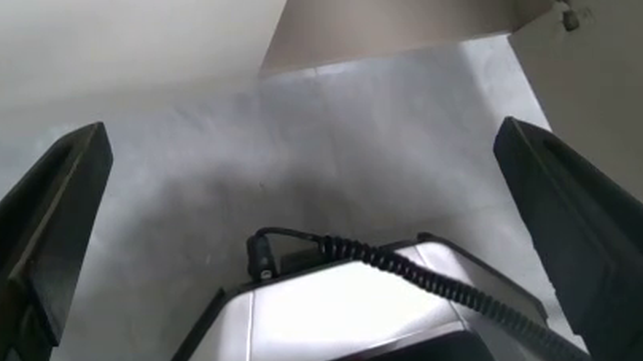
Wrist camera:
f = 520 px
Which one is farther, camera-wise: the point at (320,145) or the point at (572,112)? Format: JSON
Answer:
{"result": "point at (320,145)"}
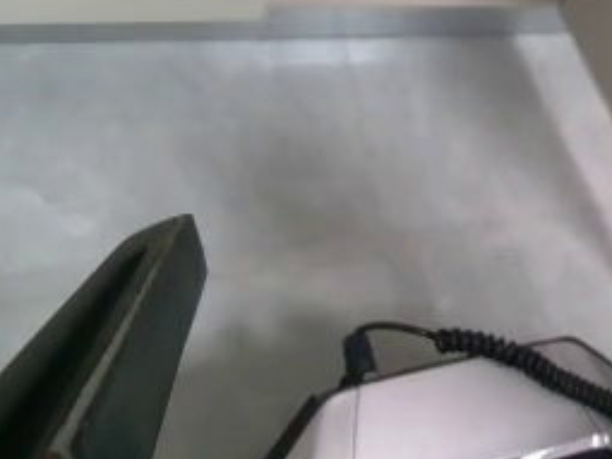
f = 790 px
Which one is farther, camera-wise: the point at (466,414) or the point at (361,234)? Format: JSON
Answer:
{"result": "point at (361,234)"}
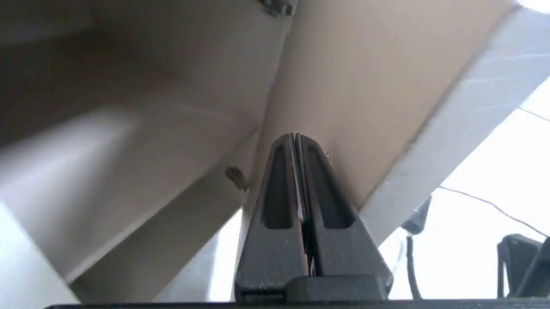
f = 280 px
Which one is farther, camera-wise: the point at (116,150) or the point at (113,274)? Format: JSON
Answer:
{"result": "point at (113,274)"}
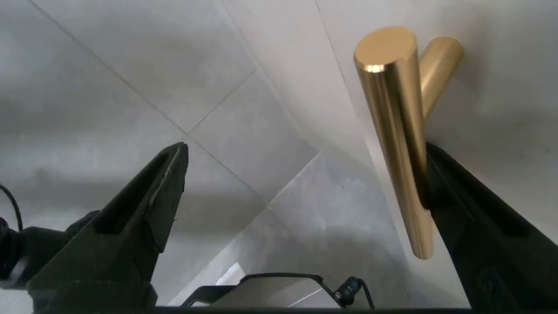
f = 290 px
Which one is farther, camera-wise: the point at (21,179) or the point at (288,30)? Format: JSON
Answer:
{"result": "point at (21,179)"}
